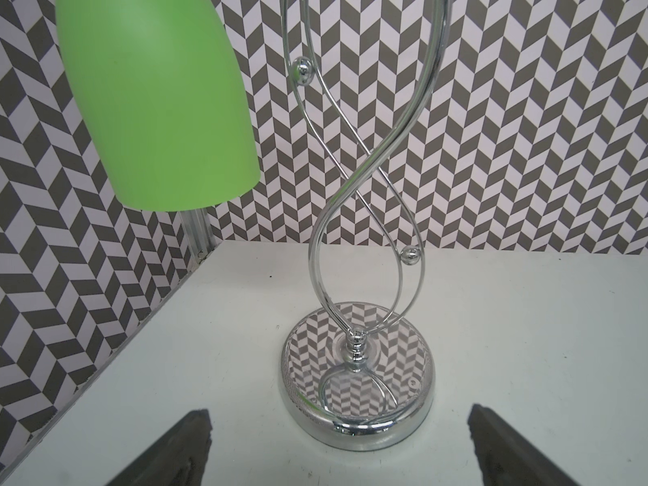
- viewer distance to the spot at (190, 128): 0.130 m
- further back: the spot at (605, 153) or the spot at (256, 417): The spot at (605, 153)
- the spot at (228, 93) z distance from camera: 0.138 m
- distance from camera to the spot at (514, 245): 0.456 m
- estimated 3D distance, the spot at (228, 93) to the spot at (514, 245): 0.490 m
